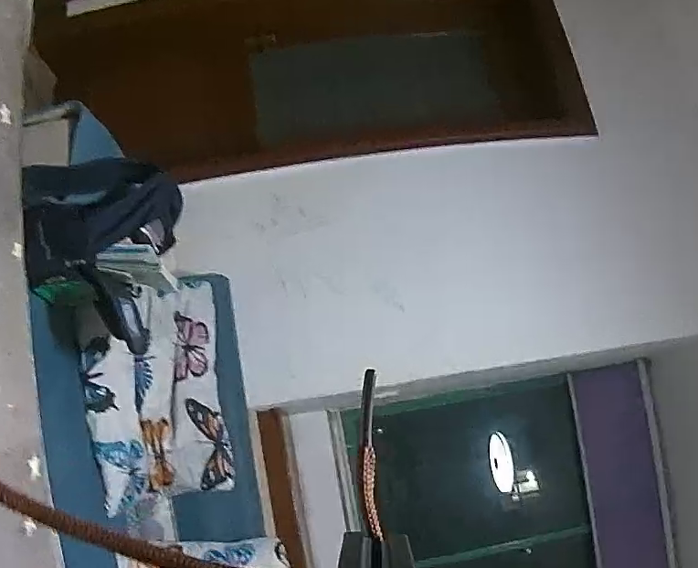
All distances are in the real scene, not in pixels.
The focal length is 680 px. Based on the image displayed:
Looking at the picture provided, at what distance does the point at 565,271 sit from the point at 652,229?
399 mm

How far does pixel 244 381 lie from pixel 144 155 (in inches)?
39.24

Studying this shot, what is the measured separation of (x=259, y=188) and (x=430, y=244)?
23.64 inches

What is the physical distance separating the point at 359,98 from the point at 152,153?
0.828 m

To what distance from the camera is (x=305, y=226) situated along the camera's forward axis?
223.1 cm

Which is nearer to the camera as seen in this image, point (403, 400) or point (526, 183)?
point (526, 183)

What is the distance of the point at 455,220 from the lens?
89.09 inches

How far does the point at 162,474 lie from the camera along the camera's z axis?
1.722 meters

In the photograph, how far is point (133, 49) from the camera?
8.480ft

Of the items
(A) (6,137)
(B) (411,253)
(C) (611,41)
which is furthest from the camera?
(C) (611,41)

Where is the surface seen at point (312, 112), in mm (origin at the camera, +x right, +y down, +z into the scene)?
(-142, -674, 2594)

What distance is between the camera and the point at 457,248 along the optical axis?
2239 millimetres

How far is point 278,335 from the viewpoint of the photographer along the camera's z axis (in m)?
2.142

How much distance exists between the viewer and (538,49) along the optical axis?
2578 millimetres

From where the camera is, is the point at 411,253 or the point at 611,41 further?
the point at 611,41

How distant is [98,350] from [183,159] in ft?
3.584

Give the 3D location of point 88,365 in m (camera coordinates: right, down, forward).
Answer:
(-0.640, 0.184, 1.569)

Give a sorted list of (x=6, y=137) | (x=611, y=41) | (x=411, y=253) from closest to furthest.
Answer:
(x=6, y=137) < (x=411, y=253) < (x=611, y=41)

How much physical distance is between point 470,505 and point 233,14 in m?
2.220

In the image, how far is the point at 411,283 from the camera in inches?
86.74

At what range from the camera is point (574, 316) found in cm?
220.2

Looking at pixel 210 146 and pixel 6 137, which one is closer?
pixel 6 137

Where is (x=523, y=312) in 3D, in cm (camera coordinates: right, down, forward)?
(57.5, 8.6, 219.8)
